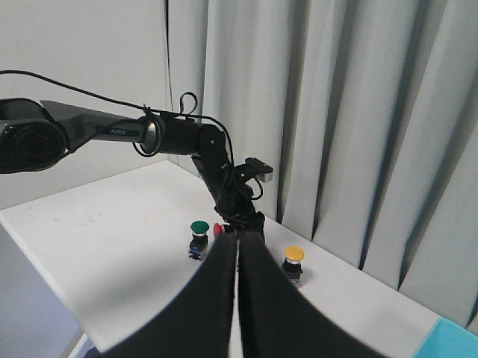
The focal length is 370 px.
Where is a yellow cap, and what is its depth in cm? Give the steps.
Location: (294, 253)
Edges: (285, 253), (304, 253)
Span in the image = 304 − 285 = 19 px
Real span ≈ 3.6 cm
Distance from the camera = focal length × real span / span in the image = 370 × 3.6 / 19 = 70.1 cm
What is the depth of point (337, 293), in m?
0.731
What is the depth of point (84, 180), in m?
0.987
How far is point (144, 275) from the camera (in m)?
0.720
